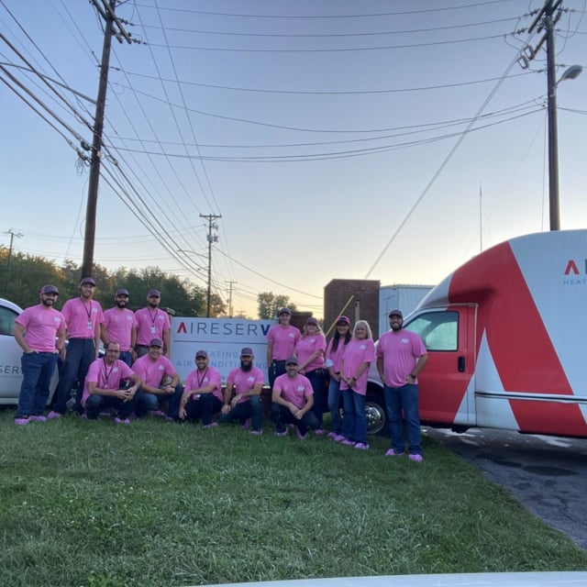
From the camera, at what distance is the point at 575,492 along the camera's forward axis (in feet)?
18.6

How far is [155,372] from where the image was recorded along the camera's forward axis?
7.72 m

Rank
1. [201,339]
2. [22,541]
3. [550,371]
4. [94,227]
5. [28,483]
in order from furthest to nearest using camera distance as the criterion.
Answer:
[94,227]
[201,339]
[550,371]
[28,483]
[22,541]

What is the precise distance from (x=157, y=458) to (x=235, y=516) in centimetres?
175

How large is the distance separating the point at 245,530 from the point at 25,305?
51.0 metres

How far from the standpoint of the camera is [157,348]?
301 inches

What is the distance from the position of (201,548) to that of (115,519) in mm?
711

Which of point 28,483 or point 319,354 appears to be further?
point 319,354

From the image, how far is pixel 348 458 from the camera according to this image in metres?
6.07

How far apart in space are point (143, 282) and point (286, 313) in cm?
5388

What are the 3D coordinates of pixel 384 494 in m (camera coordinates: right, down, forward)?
(0.82, 1.82, 4.77)

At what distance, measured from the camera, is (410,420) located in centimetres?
643

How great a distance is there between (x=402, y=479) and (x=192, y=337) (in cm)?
520

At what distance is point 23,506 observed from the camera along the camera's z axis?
12.6 feet

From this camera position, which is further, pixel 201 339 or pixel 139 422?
pixel 201 339

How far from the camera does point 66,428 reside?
6.42 m

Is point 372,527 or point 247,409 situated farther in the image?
point 247,409

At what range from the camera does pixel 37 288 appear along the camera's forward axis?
50781mm

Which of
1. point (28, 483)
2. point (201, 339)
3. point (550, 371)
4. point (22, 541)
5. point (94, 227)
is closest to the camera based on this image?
point (22, 541)

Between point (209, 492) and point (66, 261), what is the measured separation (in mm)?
65408

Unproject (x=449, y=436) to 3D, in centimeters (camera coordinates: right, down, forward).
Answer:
(263, 240, 888)

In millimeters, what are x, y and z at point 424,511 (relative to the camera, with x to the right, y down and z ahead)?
(1092, 1819, 4406)

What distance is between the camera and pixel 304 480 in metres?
5.04
